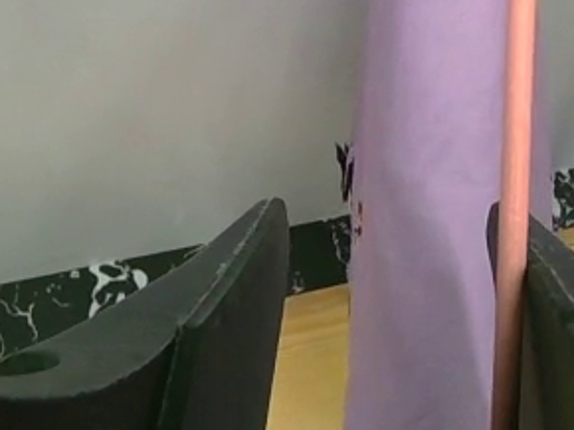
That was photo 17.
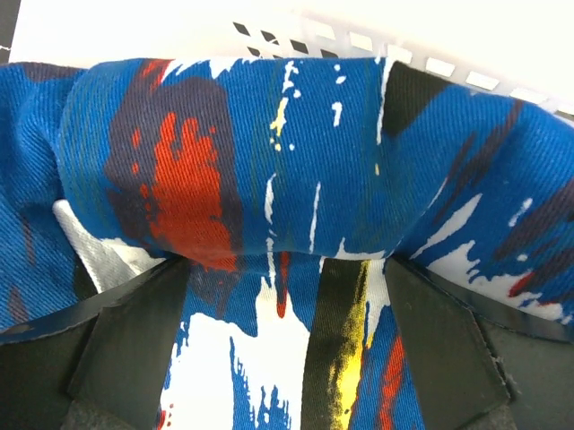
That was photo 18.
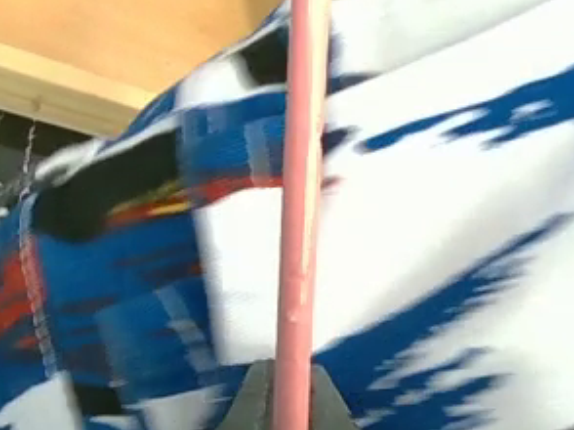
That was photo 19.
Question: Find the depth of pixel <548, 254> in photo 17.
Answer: 11.1cm

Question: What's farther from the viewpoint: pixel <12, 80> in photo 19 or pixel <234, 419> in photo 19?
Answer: pixel <12, 80> in photo 19

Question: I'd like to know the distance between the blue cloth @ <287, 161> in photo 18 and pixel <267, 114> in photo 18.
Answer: 1.3cm

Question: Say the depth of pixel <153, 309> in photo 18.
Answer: 11.2cm

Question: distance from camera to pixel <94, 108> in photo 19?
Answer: 51.3cm

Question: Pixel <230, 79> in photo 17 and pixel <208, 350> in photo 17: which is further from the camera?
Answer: pixel <230, 79> in photo 17

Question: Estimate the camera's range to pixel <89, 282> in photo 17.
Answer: 58.6cm

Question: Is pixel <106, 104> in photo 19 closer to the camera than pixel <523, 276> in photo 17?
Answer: no

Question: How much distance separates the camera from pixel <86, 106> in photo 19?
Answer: 51.0cm

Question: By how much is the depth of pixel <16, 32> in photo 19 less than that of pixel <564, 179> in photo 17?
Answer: 9.4cm

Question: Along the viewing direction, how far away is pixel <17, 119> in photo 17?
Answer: 46.4cm

